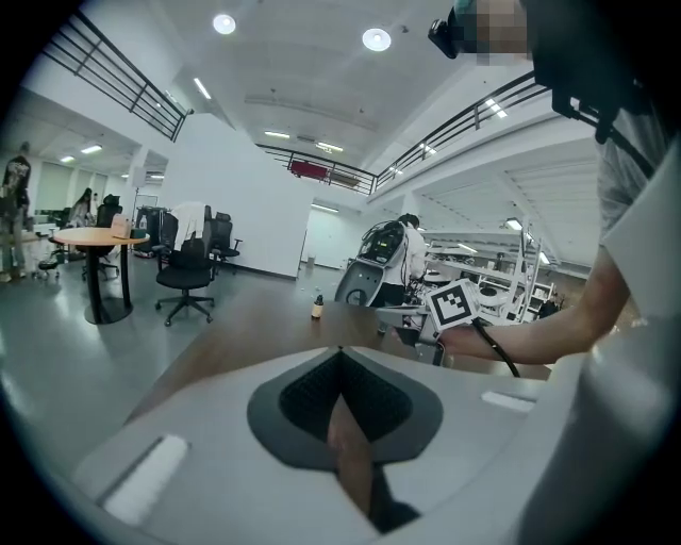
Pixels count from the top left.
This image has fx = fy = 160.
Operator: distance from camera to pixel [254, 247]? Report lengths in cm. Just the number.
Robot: 321.7
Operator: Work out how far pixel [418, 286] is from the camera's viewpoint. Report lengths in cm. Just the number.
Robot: 232.0
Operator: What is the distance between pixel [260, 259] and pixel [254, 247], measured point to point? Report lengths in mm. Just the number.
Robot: 278
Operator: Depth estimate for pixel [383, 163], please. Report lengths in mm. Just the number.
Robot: 6161
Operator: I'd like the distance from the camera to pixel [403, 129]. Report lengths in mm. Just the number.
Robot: 3741
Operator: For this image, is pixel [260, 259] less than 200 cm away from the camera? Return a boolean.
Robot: False
